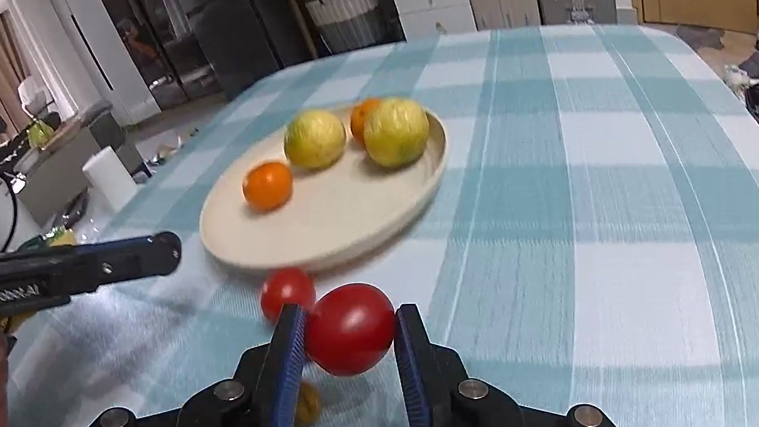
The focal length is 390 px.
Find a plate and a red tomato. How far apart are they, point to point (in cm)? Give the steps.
Plate: pixel (346, 209), depth ≈ 26.8 cm
Red tomato: pixel (349, 328), depth ≈ 11.1 cm
Gap in the image plane ≈ 4.1 cm
Depth gap = 26.8 − 11.1 = 15.7 cm
Total distance = √(gap in the image plane² + depth gap²) = √(4.1² + 15.7²) = 16.2 cm
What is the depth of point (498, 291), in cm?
18.1
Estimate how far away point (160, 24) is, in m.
2.19
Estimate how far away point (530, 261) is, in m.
0.19
